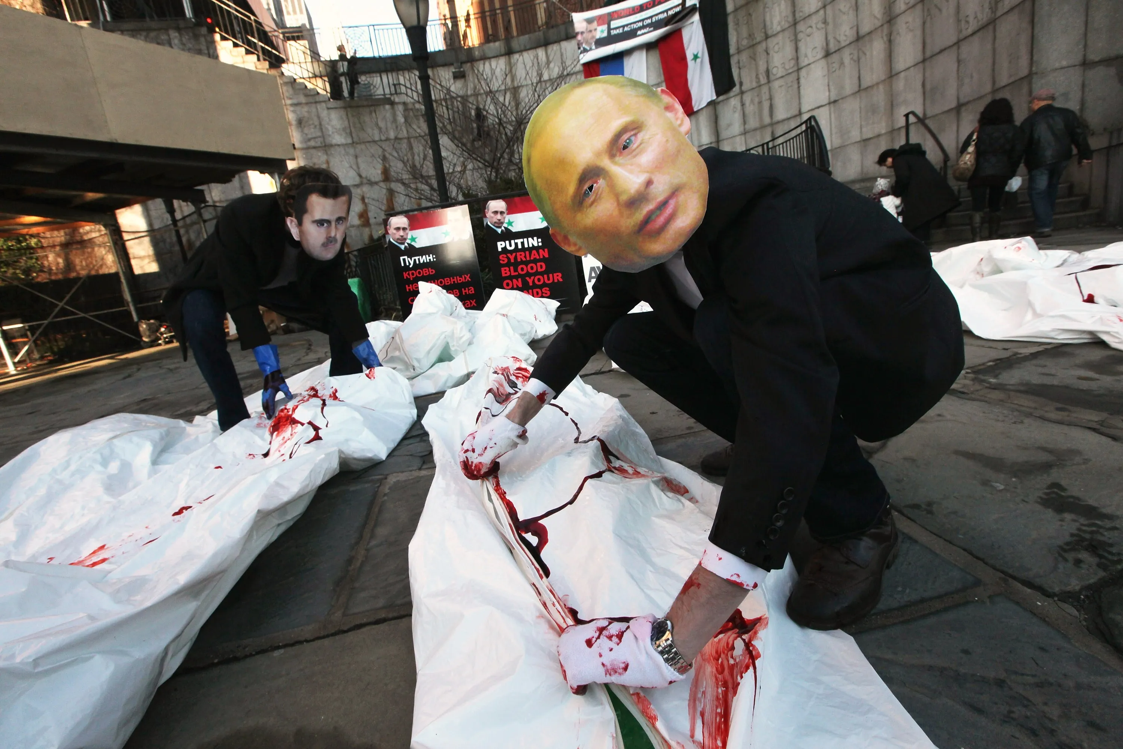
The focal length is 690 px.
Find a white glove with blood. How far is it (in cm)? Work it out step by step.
Location: (613, 655)
Opposite edges: (558, 648), (683, 675)
Span in the image = sqrt((683 - 558)^2 + (675 - 648)^2) = 128 px
Actual span ≈ 16.6 cm
Distance = focal length * actual span / span in the image = 690 * 16.6 / 128 = 89.5 cm
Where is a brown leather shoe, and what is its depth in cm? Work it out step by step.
Location: (845, 577)
Opposite edges: (796, 623), (896, 527)
Span in the image = sqrt((896 - 796)^2 + (623 - 527)^2) = 139 px
Actual span ≈ 22.3 cm
Distance = focal length * actual span / span in the image = 690 * 22.3 / 139 = 110.7 cm
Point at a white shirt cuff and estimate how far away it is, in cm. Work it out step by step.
Location: (732, 567)
Opposite edges: (702, 551), (763, 583)
Span in the image = sqrt((763 - 702)^2 + (583 - 551)^2) = 69 px
Actual span ≈ 8.5 cm
Distance = focal length * actual span / span in the image = 690 * 8.5 / 69 = 85.0 cm
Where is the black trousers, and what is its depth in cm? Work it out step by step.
Location: (721, 407)
Opposite edges: (622, 317), (876, 517)
Span in the image = sqrt((876 - 622)^2 + (517 - 317)^2) = 323 px
Actual span ≈ 67.1 cm
Distance = focal length * actual span / span in the image = 690 * 67.1 / 323 = 143.3 cm
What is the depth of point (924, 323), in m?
1.10
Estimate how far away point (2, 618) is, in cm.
104.8
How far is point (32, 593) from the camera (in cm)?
109.4
